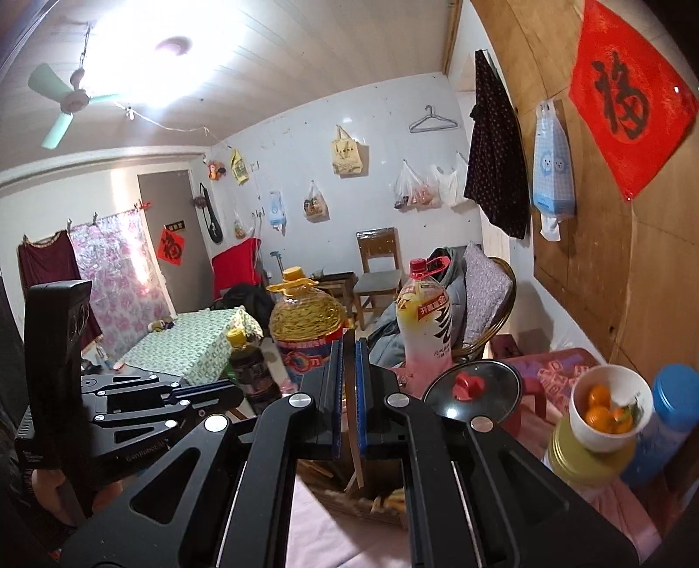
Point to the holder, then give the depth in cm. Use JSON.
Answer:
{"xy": [375, 502], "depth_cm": 25.0}

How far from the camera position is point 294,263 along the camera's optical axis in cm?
282.4

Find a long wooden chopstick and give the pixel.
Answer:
(353, 428)

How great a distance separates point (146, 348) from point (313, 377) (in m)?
2.34

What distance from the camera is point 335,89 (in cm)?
200.7

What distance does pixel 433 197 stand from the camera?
2.20 m

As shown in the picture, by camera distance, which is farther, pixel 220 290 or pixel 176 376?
pixel 220 290

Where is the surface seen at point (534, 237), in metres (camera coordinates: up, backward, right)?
(0.178, -0.944, 0.782)

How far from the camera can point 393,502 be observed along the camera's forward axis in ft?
0.78

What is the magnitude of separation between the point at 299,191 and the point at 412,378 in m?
2.38

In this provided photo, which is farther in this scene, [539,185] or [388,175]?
[388,175]

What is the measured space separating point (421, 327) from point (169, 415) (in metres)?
0.41

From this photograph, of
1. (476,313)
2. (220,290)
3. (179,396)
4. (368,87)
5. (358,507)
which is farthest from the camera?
(220,290)

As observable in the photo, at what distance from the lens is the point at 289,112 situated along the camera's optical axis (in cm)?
226.7

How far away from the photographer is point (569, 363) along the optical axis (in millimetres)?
464

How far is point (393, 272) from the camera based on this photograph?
247.1 centimetres

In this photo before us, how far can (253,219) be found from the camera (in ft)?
9.07

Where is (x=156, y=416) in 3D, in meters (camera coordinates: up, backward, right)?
(-0.081, -0.113, -0.114)

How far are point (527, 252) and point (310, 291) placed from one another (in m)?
1.05
